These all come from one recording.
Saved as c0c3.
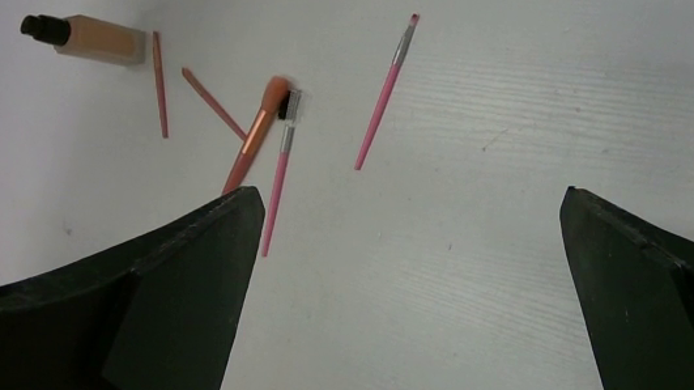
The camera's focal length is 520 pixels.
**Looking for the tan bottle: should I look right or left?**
Left.

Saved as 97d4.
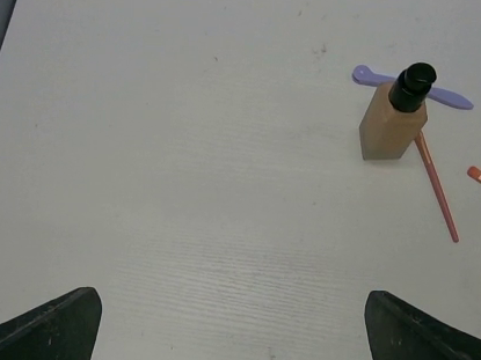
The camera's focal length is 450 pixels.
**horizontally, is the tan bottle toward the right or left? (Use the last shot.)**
Right.

